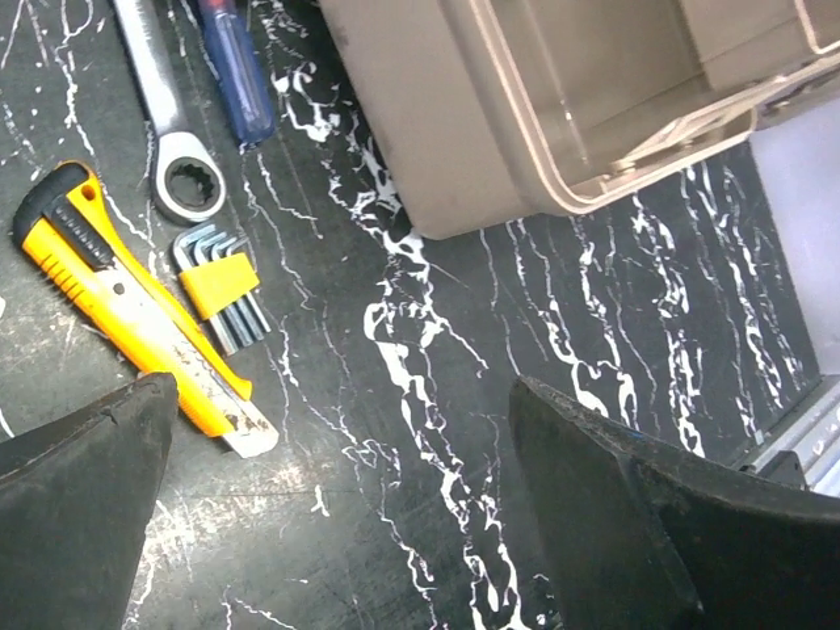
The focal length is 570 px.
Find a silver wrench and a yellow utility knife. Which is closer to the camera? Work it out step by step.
Silver wrench: at (187, 180), depth ≈ 26.4 cm
Yellow utility knife: at (63, 232), depth ≈ 21.7 cm
Comparison: 21.7 < 26.4
Answer: yellow utility knife
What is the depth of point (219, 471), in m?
0.252
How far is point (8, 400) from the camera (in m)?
0.214
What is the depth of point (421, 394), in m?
0.317
